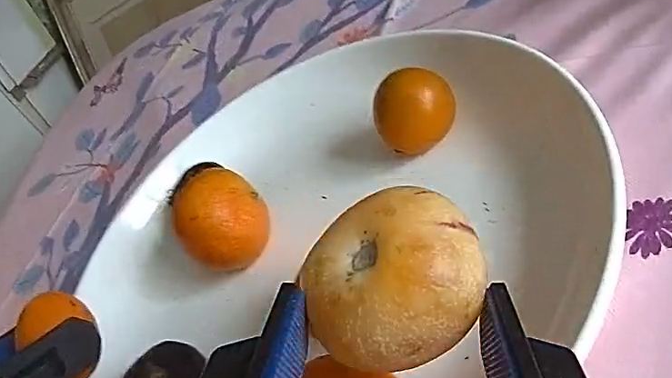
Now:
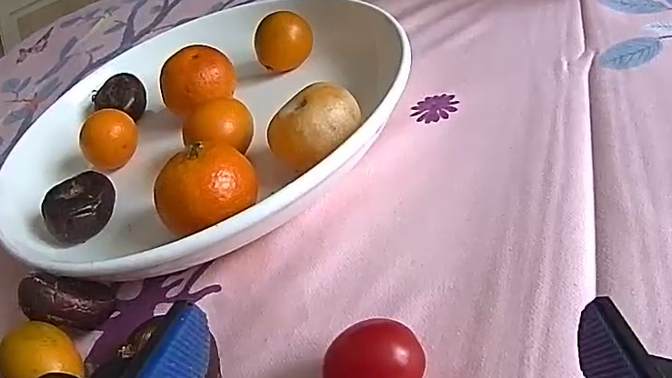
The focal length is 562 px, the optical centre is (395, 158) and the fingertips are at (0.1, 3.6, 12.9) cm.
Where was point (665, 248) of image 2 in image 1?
out of view
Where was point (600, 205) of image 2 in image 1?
out of view
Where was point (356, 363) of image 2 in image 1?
out of view
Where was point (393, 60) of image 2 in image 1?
[591, 156]
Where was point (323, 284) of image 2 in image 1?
out of view
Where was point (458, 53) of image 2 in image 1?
[661, 114]
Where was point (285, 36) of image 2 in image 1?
[415, 107]
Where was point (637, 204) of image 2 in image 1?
out of view
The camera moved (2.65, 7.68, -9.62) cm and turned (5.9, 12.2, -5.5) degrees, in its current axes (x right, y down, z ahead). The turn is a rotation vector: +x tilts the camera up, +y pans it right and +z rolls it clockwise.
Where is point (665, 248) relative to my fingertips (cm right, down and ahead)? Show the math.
In image 1: out of view, so can't triangulate
Depth: about 18.5 cm
Right of the camera: about 9.8 cm
Down from the camera: about 3.3 cm
Offset = (right, down, depth) - fingertips = (9.8, 3.3, 18.5) - (0.1, 3.6, 12.9) = (9.7, -0.3, 5.6) cm
Between the fingers? no
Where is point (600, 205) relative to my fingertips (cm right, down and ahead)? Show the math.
In image 1: out of view, so can't triangulate
Depth: about 21.1 cm
Right of the camera: about 8.1 cm
Down from the camera: about 1.9 cm
Offset = (right, down, depth) - fingertips = (8.1, 1.9, 21.1) - (0.1, 3.6, 12.9) = (8.0, -1.7, 8.2) cm
Between the fingers? no
